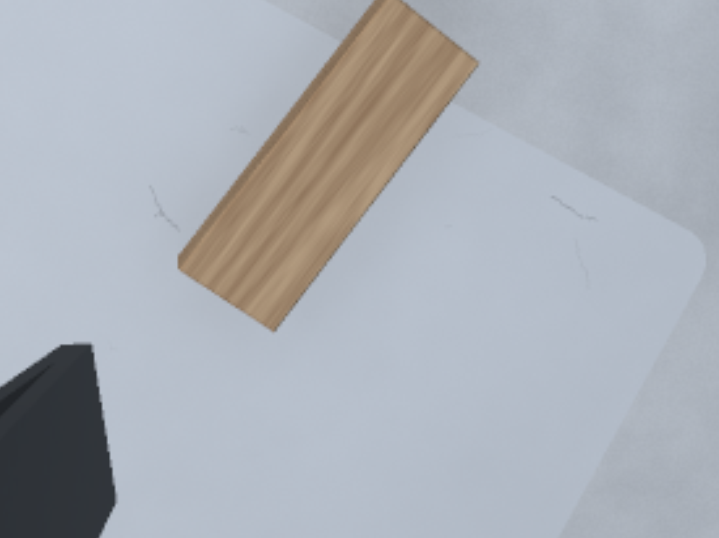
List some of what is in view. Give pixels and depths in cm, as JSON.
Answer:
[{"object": "block", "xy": [328, 160], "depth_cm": 29.6}]

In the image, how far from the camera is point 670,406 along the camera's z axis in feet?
1.129

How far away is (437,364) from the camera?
1.079 feet

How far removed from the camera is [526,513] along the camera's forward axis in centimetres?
34.4

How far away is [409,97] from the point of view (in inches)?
11.62
